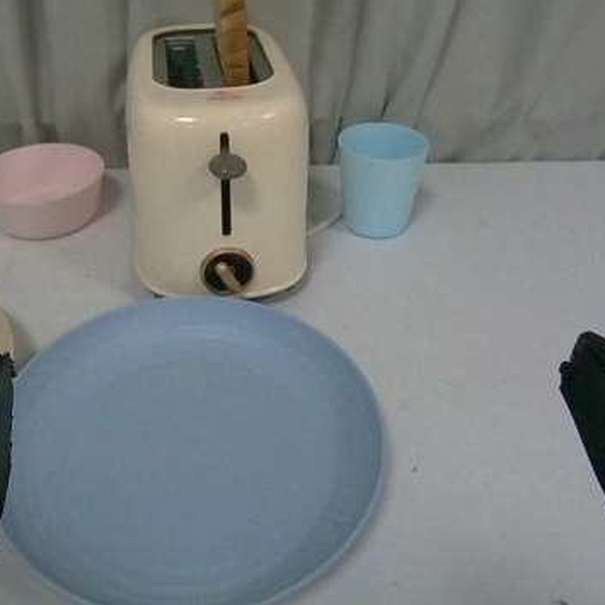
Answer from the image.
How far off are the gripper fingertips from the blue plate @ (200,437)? Straight-line range from the fingertips to the blue plate @ (200,437): 13.1 in.
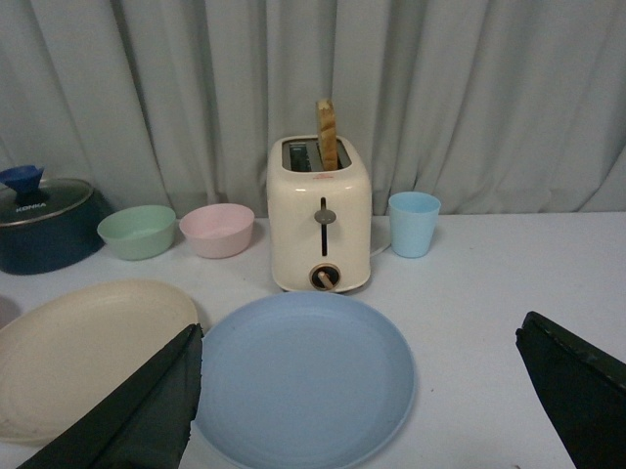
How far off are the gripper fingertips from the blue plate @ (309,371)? Straight-line range from the fingertips to the blue plate @ (309,371): 13.1 in.
